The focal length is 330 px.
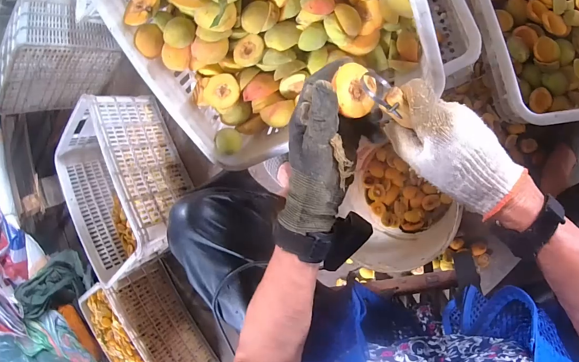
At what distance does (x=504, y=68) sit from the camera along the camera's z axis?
0.36 metres

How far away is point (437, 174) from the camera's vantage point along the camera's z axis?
0.25 metres

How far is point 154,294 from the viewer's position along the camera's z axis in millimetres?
1030

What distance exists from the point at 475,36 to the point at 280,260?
375 mm

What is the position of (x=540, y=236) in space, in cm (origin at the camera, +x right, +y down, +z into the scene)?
(20.2, 4.2, 20.4)

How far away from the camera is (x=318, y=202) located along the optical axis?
29.9 centimetres

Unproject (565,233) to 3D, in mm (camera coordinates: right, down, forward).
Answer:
(233, 40, 201)

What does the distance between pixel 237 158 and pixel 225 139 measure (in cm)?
3.6

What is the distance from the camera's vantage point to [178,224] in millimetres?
421

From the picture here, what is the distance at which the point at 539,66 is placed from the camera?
40.3 cm

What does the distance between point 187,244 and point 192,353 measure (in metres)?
0.85

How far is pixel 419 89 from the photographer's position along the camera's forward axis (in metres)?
0.25

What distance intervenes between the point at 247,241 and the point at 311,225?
0.15 metres

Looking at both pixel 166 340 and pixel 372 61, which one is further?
pixel 166 340

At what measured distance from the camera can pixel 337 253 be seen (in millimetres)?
349

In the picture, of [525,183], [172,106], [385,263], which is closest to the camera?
[525,183]

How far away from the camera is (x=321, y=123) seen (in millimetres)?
275

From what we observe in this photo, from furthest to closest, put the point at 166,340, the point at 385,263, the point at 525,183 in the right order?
1. the point at 166,340
2. the point at 385,263
3. the point at 525,183

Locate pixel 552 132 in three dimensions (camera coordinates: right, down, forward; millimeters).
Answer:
(544, -123, 518)

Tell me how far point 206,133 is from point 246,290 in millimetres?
231

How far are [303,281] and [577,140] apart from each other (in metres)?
0.64

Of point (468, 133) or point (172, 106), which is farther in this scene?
point (172, 106)

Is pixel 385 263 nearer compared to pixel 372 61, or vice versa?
pixel 372 61
